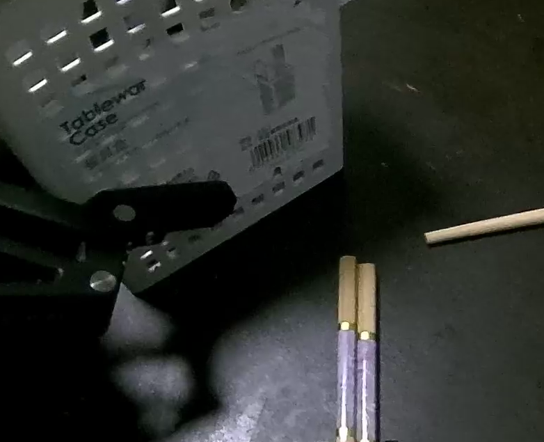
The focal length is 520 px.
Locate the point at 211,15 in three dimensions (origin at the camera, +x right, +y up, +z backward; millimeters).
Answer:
(-18, 58, -136)

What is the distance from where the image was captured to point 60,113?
13.2 centimetres

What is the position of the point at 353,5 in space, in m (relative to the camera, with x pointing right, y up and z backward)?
(0.046, 0.140, -0.308)

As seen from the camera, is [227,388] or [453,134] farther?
[453,134]

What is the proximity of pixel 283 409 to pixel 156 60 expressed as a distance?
119 millimetres

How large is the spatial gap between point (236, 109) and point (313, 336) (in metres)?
0.08

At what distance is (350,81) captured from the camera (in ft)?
0.86

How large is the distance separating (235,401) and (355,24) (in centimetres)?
22.7

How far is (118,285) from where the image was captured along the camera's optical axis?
13.5cm

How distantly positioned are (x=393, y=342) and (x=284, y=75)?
3.94 inches

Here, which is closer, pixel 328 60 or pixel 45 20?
pixel 45 20

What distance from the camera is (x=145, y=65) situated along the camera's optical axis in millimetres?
136

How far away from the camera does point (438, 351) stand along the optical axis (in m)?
0.17

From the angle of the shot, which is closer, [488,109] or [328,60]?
[328,60]

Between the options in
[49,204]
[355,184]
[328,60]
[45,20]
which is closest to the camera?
[45,20]

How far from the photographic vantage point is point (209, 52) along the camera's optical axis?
0.474 ft

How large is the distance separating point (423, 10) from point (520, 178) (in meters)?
0.14

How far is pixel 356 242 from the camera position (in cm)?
20.3

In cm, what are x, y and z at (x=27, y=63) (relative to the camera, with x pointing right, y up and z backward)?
(-6.2, 4.2, -11.6)

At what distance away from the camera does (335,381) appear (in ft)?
0.56

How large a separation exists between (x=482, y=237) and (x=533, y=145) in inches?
2.49

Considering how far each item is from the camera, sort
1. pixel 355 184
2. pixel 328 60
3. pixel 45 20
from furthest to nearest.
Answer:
pixel 355 184 → pixel 328 60 → pixel 45 20

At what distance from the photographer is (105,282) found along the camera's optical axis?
0.438ft
